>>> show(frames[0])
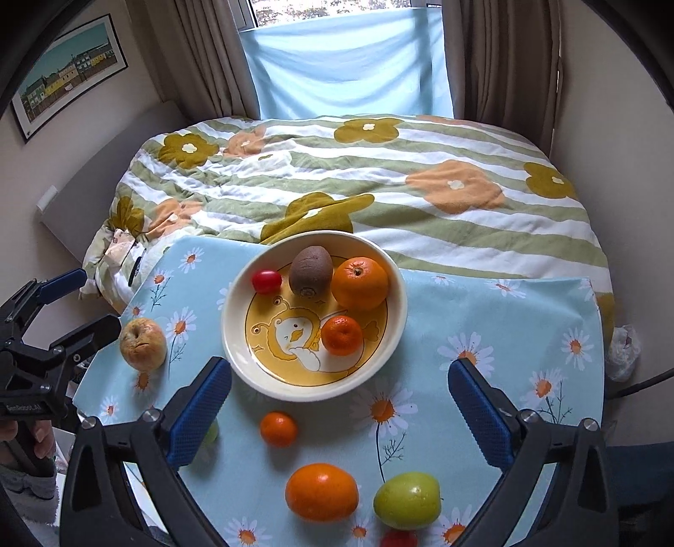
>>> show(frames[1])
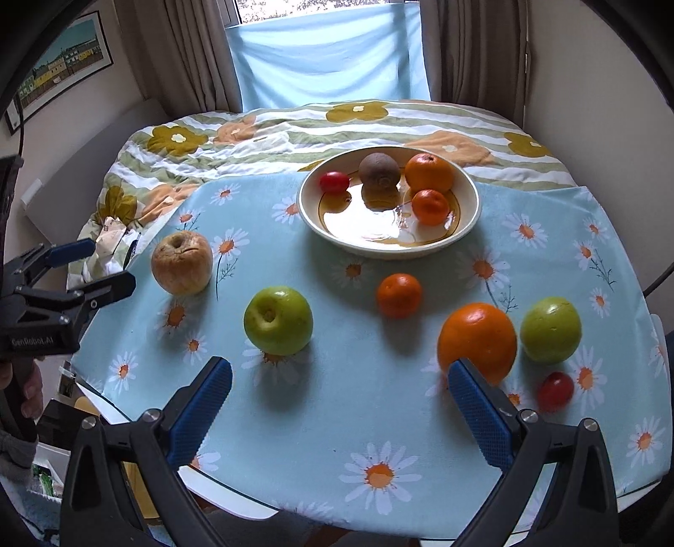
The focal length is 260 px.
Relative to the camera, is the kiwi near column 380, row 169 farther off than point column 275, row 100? no
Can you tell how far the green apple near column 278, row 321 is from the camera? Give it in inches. 6.8 inches
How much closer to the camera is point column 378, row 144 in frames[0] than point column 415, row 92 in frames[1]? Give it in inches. 13.1 inches
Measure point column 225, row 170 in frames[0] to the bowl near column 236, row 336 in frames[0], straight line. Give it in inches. 37.0 inches
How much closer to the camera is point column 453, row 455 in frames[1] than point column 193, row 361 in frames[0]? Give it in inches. 5.5 inches
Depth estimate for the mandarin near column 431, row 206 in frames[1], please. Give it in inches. 9.1 inches
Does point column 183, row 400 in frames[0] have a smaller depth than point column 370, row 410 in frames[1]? yes
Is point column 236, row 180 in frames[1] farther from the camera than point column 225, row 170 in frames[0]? no
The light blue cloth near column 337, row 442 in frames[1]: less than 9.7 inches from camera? yes
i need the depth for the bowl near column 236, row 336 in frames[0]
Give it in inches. 10.5 inches
